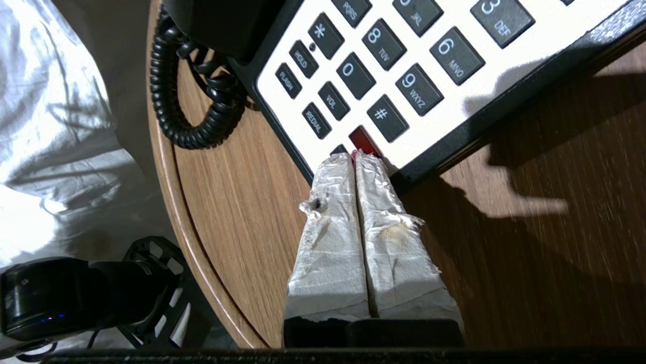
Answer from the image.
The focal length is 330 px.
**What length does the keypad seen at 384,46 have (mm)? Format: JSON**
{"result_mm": 15}

